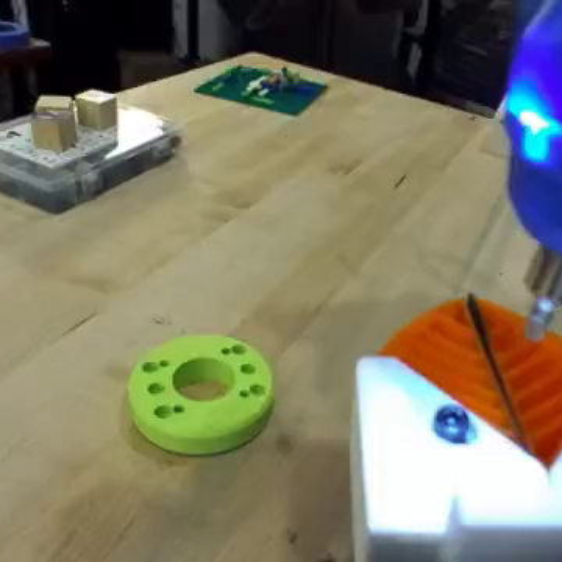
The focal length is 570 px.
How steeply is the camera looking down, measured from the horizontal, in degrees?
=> approximately 36 deg
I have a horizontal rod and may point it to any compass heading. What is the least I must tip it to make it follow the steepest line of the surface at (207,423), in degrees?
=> approximately 6 deg
